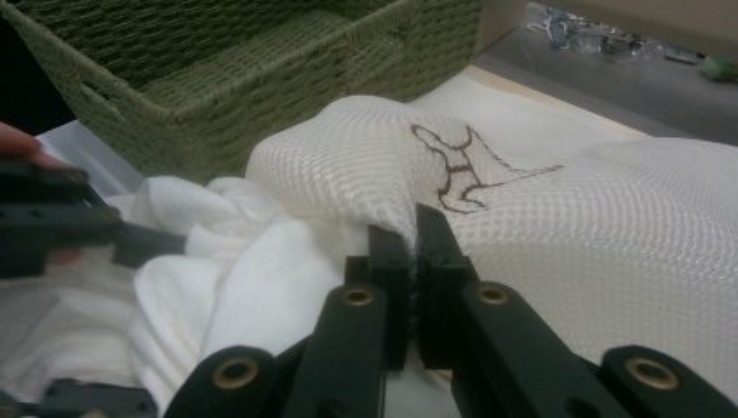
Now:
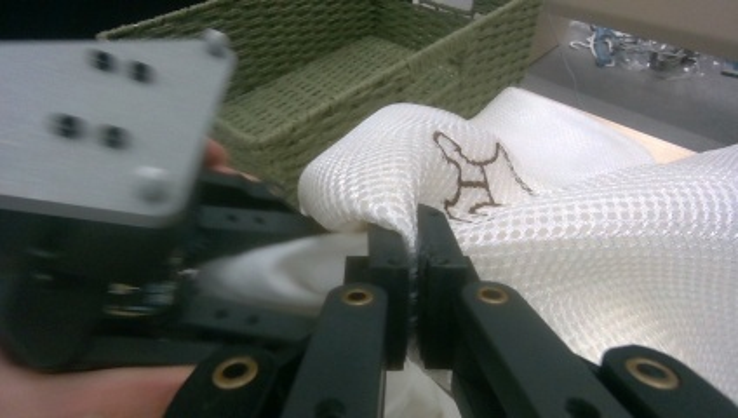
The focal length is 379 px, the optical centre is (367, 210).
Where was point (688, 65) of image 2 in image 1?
[635, 49]
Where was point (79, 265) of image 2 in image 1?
out of view
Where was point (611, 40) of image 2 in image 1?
[566, 23]
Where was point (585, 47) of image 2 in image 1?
[542, 30]
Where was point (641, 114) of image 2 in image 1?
[592, 95]
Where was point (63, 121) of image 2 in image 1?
out of view
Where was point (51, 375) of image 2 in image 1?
out of view
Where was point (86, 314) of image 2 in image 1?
out of view
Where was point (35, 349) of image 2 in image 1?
out of view
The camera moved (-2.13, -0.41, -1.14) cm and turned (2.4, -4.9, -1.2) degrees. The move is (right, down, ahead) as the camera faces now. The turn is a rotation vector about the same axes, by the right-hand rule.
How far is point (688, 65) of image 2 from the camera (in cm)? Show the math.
Match in image 1: (635, 49)
Lens distortion: small
Corrected for the turn = (635, 49) rotated by (-2.4, 4.9, 1.2) degrees = (685, 63)
Parallax in x = 685 - 688 = -3 px, too small to triangulate
Depth ≈ 163.6 cm
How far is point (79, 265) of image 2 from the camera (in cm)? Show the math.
Match in image 1: out of view, so can't triangulate
Depth ≈ 7.2 cm
